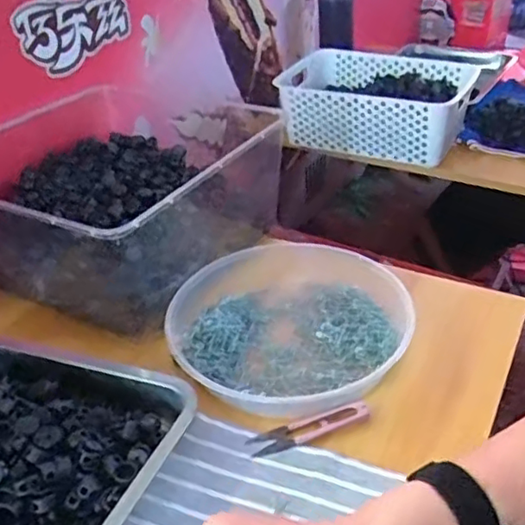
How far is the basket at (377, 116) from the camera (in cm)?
107.1
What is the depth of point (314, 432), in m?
0.505
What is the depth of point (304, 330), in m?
0.575
